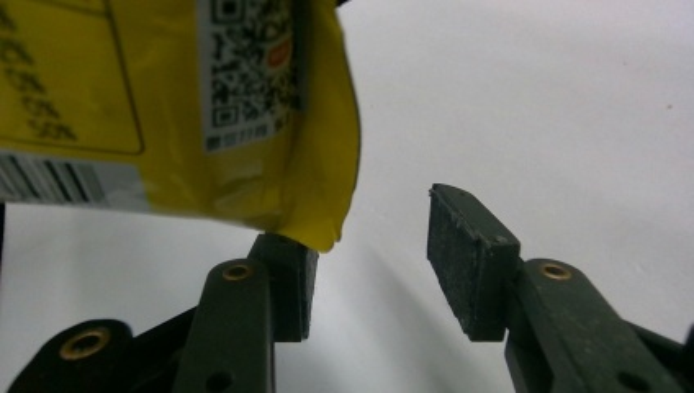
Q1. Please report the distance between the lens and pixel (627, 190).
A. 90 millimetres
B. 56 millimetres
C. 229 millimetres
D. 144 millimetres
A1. D

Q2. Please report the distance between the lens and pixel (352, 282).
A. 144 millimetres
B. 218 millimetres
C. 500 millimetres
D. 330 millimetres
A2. A

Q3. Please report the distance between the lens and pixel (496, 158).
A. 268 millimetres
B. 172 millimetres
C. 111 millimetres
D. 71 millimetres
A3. B

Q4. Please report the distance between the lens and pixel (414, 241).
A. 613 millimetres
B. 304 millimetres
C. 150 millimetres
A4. C

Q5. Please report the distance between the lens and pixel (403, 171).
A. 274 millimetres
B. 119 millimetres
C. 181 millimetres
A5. C

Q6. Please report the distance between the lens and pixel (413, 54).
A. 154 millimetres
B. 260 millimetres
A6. B

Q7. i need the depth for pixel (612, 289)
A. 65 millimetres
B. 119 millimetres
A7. B

